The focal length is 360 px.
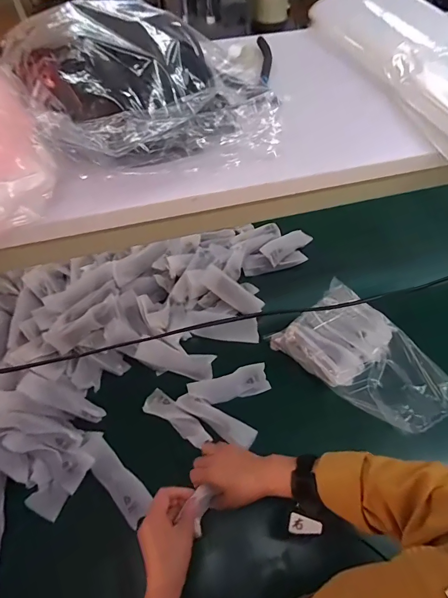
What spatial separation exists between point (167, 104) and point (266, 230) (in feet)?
2.054

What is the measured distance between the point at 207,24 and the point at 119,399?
2.143 m

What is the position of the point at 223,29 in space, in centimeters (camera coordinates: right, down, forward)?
(-0.4, -146.1, 195.9)

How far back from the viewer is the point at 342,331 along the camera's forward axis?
0.704 meters

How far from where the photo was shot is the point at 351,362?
0.675 meters

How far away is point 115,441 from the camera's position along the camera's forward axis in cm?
62.4

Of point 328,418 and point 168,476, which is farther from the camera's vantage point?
point 328,418

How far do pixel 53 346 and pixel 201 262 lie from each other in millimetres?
342

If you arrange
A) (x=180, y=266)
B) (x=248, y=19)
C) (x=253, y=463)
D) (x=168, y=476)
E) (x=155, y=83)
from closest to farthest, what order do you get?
1. (x=155, y=83)
2. (x=253, y=463)
3. (x=168, y=476)
4. (x=180, y=266)
5. (x=248, y=19)

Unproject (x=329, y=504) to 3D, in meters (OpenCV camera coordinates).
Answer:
(0.131, 0.254, 0.448)

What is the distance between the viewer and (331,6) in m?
0.499

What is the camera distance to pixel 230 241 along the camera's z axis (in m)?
0.890

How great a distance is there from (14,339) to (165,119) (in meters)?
0.586

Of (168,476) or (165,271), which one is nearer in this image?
(168,476)

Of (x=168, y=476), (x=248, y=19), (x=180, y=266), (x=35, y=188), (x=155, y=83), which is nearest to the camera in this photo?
(x=35, y=188)

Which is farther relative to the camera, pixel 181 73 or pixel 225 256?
pixel 225 256

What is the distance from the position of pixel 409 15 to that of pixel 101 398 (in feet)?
2.450

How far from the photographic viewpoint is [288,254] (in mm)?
872

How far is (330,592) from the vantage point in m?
0.308

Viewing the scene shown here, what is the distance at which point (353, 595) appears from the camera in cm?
28.7

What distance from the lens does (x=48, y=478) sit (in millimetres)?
591

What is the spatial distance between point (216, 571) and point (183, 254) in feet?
1.890

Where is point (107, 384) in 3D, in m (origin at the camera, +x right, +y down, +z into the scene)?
(-0.228, 0.169, 0.711)
